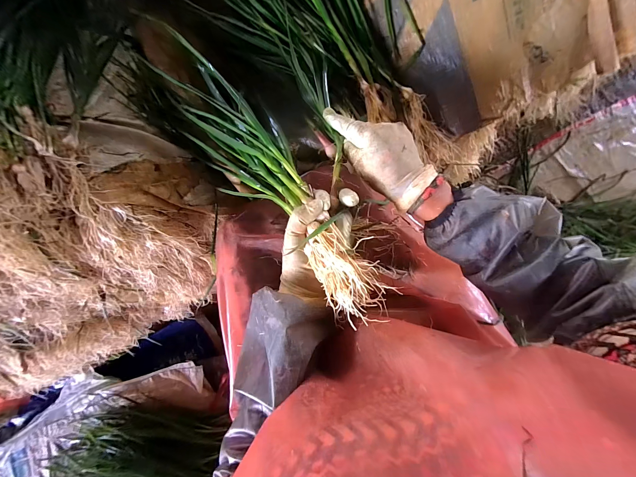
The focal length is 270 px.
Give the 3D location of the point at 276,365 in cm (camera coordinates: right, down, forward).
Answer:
(-4.2, 13.1, 27.6)

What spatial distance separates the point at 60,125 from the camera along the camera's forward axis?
415 mm

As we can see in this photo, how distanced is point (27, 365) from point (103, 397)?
0.27m

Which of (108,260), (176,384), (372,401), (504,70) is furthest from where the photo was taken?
(176,384)

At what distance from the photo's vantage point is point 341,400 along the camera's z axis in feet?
0.80

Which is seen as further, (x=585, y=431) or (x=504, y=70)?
(x=504, y=70)

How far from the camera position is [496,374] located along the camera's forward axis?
0.19 meters

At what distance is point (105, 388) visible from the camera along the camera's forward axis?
0.68 m

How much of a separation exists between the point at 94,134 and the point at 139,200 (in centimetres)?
12.9

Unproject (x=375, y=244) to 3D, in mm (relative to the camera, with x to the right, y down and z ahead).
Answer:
(88, 10, 416)

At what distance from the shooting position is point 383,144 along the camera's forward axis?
28.7 cm

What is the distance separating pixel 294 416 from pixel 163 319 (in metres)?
0.52

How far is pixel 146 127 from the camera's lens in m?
0.44

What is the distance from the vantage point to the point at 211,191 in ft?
1.53

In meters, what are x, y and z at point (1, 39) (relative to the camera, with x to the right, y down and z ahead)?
(-0.495, -0.312, 0.420)

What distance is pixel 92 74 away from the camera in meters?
0.43

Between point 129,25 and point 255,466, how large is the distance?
76.1 cm

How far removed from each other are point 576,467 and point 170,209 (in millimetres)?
491

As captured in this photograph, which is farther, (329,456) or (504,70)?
(504,70)

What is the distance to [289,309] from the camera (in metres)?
0.29

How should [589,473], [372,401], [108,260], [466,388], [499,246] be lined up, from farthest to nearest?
1. [108,260]
2. [499,246]
3. [372,401]
4. [466,388]
5. [589,473]

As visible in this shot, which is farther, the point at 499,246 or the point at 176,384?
the point at 176,384

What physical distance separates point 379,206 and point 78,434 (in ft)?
3.03
